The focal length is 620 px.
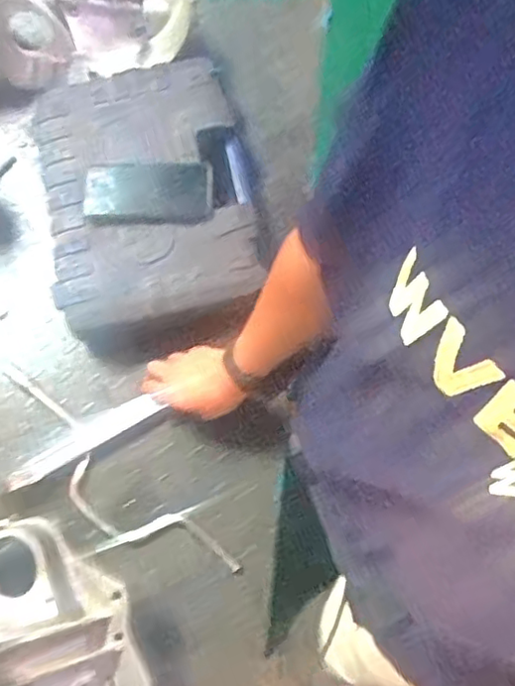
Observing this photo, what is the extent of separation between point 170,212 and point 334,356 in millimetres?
409

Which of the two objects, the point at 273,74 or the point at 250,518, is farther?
the point at 273,74

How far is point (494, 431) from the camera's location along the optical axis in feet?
1.036

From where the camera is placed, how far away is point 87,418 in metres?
0.784

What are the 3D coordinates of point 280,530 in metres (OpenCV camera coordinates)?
(0.027, 0.230, 0.764)

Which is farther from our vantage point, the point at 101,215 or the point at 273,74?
the point at 273,74

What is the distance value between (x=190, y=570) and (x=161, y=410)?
197 millimetres

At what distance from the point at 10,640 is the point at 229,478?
1.026 ft

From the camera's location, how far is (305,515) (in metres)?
0.768

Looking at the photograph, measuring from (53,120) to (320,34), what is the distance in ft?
1.329

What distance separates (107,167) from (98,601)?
0.521 m

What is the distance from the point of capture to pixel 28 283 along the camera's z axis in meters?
0.844

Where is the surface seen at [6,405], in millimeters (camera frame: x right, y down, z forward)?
(-333, 84, 794)

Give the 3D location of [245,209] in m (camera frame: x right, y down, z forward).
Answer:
(-0.016, -0.169, 0.790)

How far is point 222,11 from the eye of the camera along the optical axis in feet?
2.841

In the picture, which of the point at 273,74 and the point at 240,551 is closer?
the point at 240,551

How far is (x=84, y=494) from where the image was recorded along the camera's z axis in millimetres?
752

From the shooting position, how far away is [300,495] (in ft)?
2.544

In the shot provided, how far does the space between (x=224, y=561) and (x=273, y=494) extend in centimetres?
10.1

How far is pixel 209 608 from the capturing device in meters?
0.739

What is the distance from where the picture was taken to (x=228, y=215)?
78.2cm
